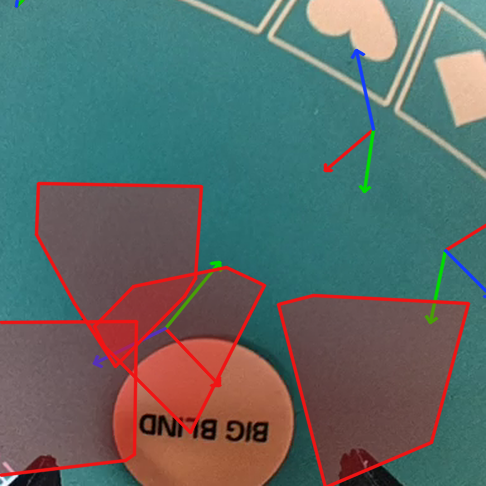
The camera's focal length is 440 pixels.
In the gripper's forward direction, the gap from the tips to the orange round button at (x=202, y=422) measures 2 centimeters.
